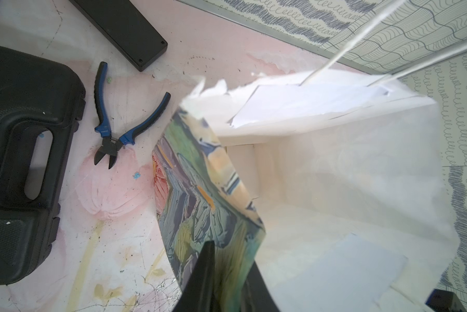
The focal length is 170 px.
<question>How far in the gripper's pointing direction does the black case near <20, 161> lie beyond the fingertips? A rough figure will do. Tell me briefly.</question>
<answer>Around 12 cm to go.</answer>
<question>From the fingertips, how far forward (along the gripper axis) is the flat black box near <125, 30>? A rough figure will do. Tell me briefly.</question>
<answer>Approx. 27 cm.</answer>
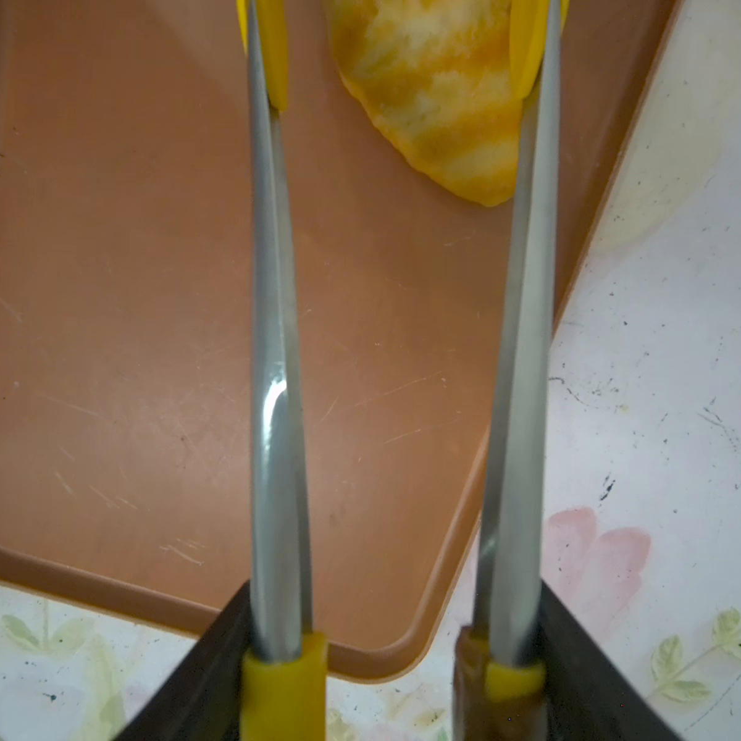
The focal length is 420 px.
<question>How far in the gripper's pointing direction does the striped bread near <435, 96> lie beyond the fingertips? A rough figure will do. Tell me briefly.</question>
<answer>Around 11 cm to go.</answer>
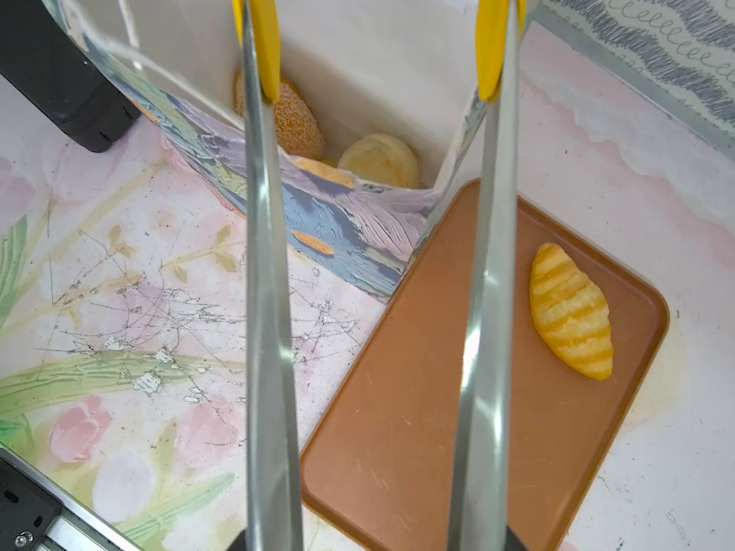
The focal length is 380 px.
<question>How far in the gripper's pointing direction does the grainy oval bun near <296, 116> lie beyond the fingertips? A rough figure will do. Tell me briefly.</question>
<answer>Around 32 cm to go.</answer>
